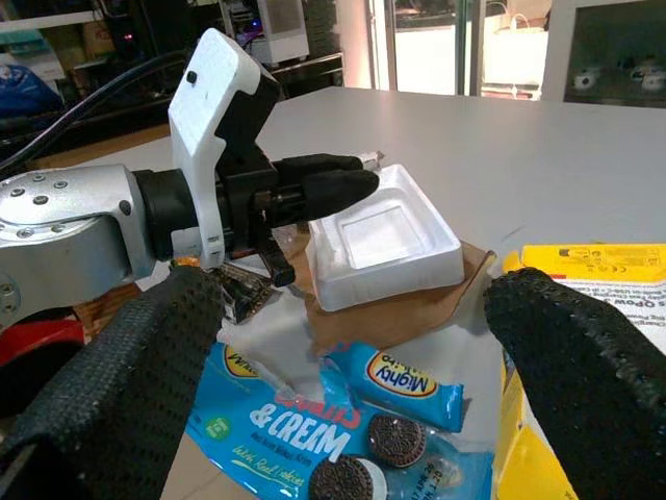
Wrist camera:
Q1. does pixel (582, 75) sit further than 50 centimetres away from the lens
A1. Yes

Q2. does pixel (660, 92) sit further than 70 centimetres away from the lens
A2. Yes

Q3. does pixel (191, 355) sit further than 17 centimetres away from the lens
A3. No

